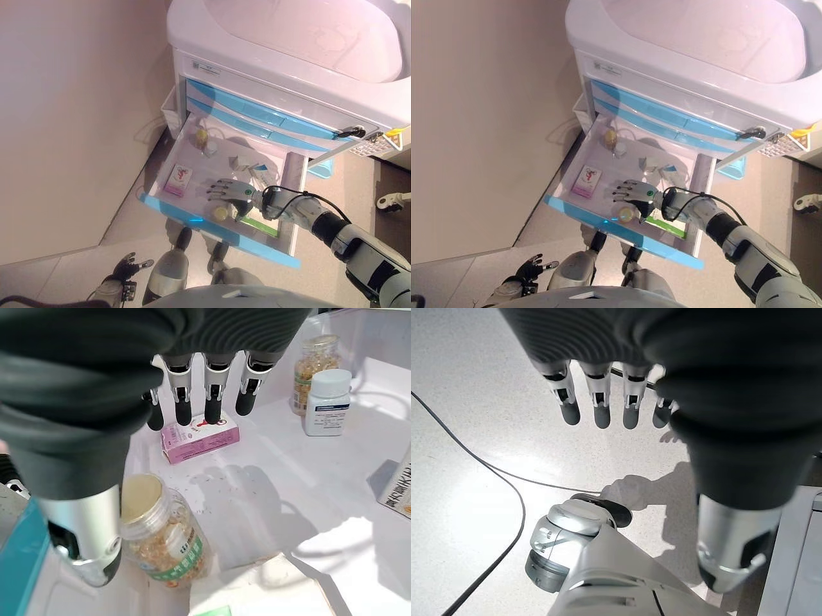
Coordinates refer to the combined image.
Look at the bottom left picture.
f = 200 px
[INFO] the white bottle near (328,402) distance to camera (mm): 223
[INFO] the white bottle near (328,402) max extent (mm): 77
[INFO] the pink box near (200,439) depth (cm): 26.8
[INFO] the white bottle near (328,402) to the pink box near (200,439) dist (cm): 15.7
